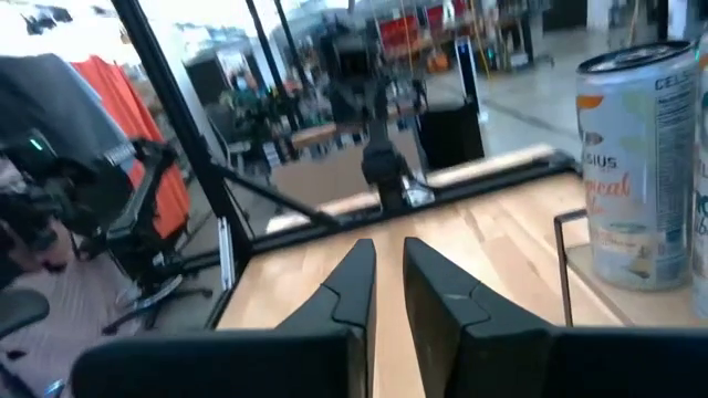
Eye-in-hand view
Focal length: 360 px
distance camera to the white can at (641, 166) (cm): 21
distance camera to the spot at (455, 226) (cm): 68
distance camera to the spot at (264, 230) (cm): 86
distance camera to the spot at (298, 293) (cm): 64
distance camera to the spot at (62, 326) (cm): 210
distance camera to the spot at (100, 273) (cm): 243
